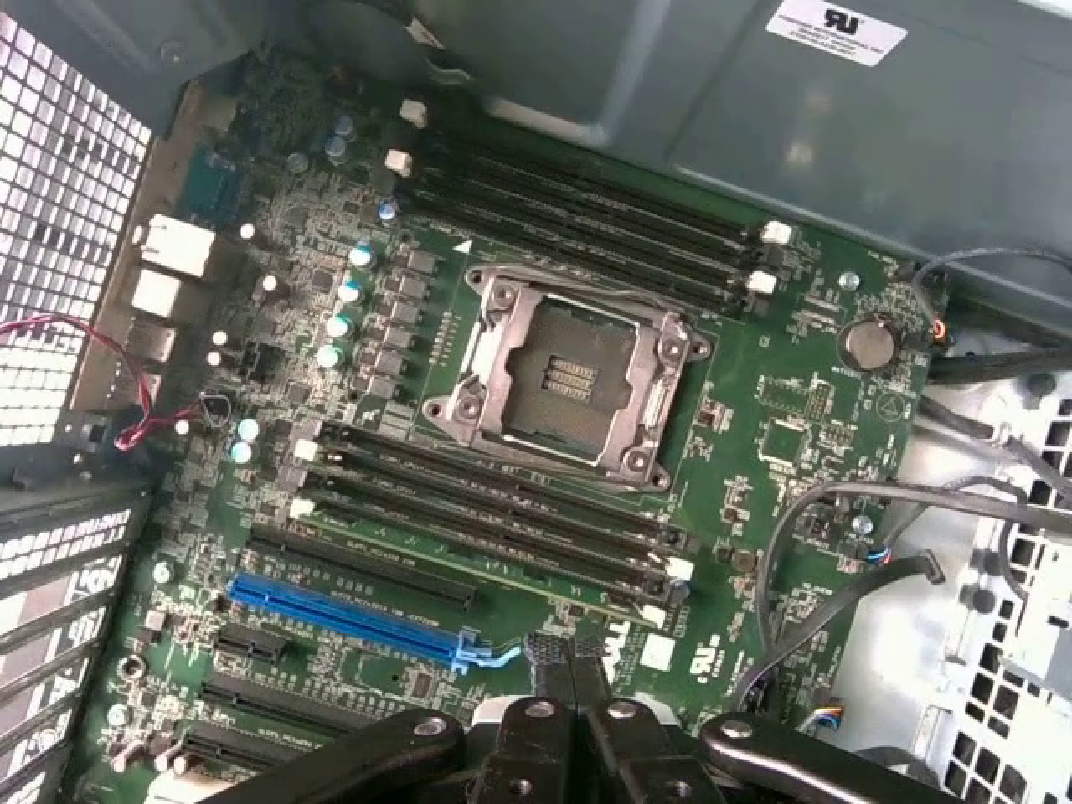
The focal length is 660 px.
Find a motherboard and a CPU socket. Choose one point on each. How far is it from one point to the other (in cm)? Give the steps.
Motherboard: at (530, 377), depth ~ 26.4 cm
CPU socket: at (572, 367), depth ~ 26.6 cm
Difference across the image ~ 1.7 cm
Depth difference = 26.6 - 26.4 = 0.2 cm
Straight-line distance = sqrt(difference across the image**2 + depth difference**2) = sqrt(1.7**2 + 0.2**2) = 1.7 cm
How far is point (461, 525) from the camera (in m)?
0.260
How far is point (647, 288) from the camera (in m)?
0.267
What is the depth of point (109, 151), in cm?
20.7
